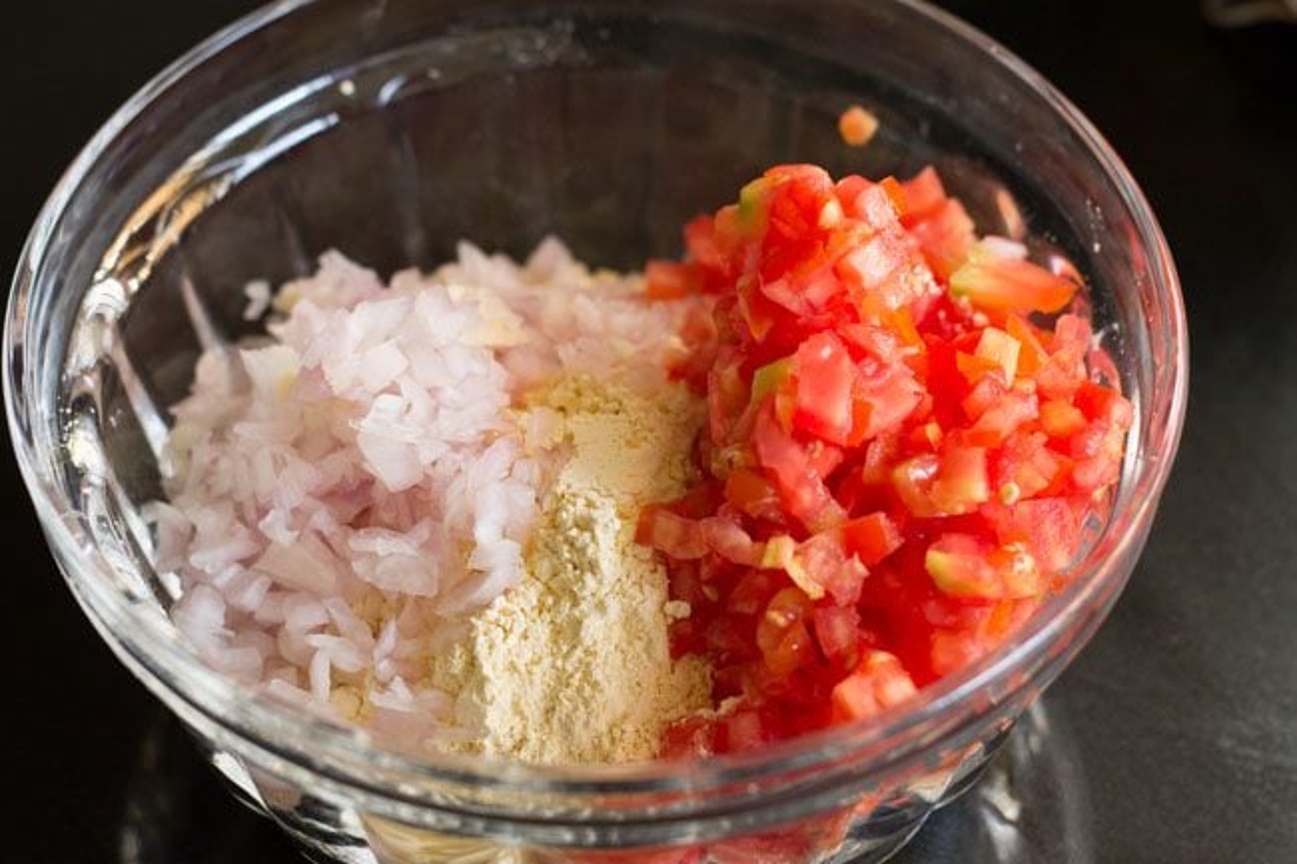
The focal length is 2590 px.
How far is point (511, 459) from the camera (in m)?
0.397
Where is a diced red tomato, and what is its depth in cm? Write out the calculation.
Position in the image: (870, 453)
Edge pixels: (775, 861), (930, 172)
Apparent size = sqrt((930 - 775)**2 + (861 - 172)**2) = 706 px
True size ~ 10.3 cm
Distance = focal length * true size / apparent size = 2590 * 10.3 / 706 = 37.8 cm
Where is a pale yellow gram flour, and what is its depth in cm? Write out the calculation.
Position in the image: (585, 597)
Edge pixels: (549, 761), (633, 394)
Apparent size = sqrt((633 - 549)**2 + (761 - 394)**2) = 376 px
True size ~ 5.5 cm
Distance = focal length * true size / apparent size = 2590 * 5.5 / 376 = 37.9 cm
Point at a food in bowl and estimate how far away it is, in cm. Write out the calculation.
Position in the image: (645, 477)
Edge pixels: (158, 549), (1124, 406)
Apparent size = sqrt((1124 - 158)**2 + (549 - 406)**2) = 977 px
True size ~ 14.6 cm
Distance = focal length * true size / apparent size = 2590 * 14.6 / 977 = 38.7 cm
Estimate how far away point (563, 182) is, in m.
0.482
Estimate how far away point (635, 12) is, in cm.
46.4
